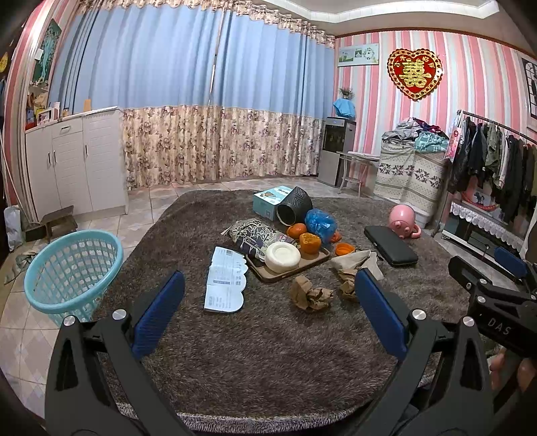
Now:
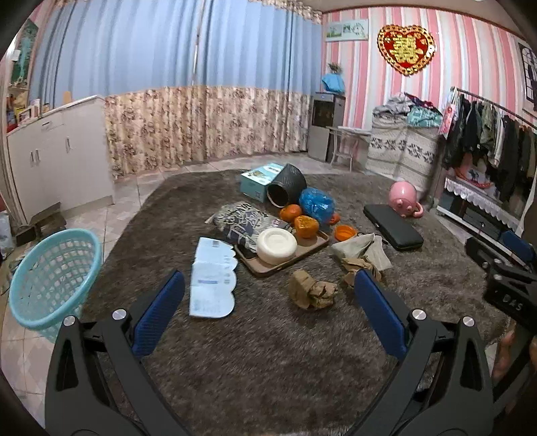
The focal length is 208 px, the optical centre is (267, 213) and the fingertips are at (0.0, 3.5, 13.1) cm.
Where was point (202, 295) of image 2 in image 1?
[216, 293]
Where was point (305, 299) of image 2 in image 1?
[304, 301]
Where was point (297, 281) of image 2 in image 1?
[298, 284]
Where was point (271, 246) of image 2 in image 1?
[277, 257]
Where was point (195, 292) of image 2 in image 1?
[210, 290]
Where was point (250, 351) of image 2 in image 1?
[254, 341]
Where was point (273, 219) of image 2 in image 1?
[281, 235]
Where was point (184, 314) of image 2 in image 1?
[198, 308]
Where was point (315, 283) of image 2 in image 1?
[313, 286]
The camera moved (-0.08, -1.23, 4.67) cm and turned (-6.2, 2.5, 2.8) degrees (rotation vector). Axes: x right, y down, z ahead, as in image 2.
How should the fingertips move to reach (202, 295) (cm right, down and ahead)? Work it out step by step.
Same point in image 1: (216, 293)
Lens distortion: small
Without the rotation = (216, 293) rotated by (6.2, -2.5, -2.8) degrees = (212, 271)
Shift in y = 271 - 295 = -24 px
Pixels from centre = 271 - 213 = 58 px
Depth = (focal length · move down - pixels from centre · move ahead) / shift = (208 · (-1.23) - 58 · 4.67) / (-24) = (-255.84 - 270.86) / (-24) = -526.7 / (-24) = 21.9 cm
Right of the camera ≈ -7.6 cm
Down from the camera ≈ 9.5 cm
From the fingertips = (right, down, depth) - fingertips = (-7.6, 9.5, 21.9) - (0.0, 3.5, 13.1) = (-7.6, 6.0, 8.8) cm
Between the fingers? no
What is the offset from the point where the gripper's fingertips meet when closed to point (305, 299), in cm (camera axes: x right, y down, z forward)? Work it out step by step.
Same point in image 1: (304, 301)
Lens distortion: small
Without the rotation = (304, 301) rotated by (6.2, -2.5, -2.8) degrees = (297, 273)
Shift in y = 273 - 299 = -26 px
Pixels from centre = 273 - 213 = 60 px
Depth = (focal length · move down - pixels from centre · move ahead) / shift = (208 · (-1.23) - 60 · 4.67) / (-26) = (-255.84 - 280.2) / (-26) = -536.04 / (-26) = 20.6 cm
Right of the camera ≈ 4.0 cm
Down from the camera ≈ 9.2 cm
From the fingertips = (right, down, depth) - fingertips = (4.0, 9.2, 20.6) - (0.0, 3.5, 13.1) = (4.0, 5.7, 7.5) cm
Between the fingers? no
